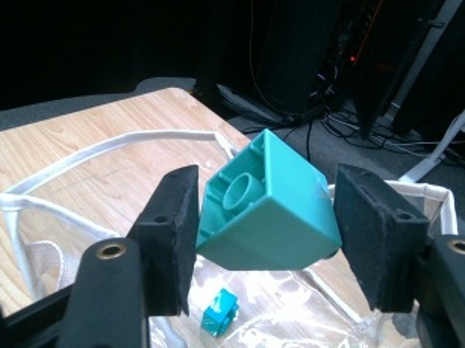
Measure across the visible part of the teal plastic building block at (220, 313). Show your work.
Actual size ≈ 2.4 cm
Endpoints: (209, 305), (230, 320)
Size in the image = √((230 − 209)² + (320 − 305)²) = 26 px
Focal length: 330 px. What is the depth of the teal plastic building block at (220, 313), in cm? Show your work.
Depth = focal length × actual size ÷ size in the image = 330 × 2.4 ÷ 26 = 30.5 cm
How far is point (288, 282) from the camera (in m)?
0.373
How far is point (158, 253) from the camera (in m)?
0.069
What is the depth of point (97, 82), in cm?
142.3
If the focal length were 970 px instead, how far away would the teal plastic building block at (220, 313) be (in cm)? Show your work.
Depth = focal length × actual size ÷ size in the image = 970 × 2.4 ÷ 26 = 89.5 cm
